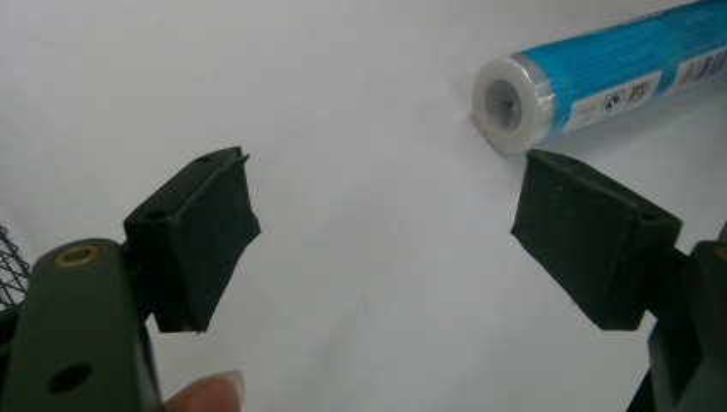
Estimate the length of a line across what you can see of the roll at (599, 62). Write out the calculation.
Physical span ≈ 5.2 cm
Opposite edges: (591, 33), (615, 114)
Apparent span = √((615 − 591)² + (114 − 33)²) = 84 px
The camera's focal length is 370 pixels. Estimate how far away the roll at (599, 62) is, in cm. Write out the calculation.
Depth = focal length × physical span ÷ apparent span = 370 × 5.2 ÷ 84 = 22.9 cm
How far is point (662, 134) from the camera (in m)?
0.27
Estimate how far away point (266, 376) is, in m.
0.17
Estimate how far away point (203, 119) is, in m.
0.24
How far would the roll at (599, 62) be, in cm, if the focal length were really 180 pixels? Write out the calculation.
Depth = focal length × physical span ÷ apparent span = 180 × 5.2 ÷ 84 = 11.1 cm
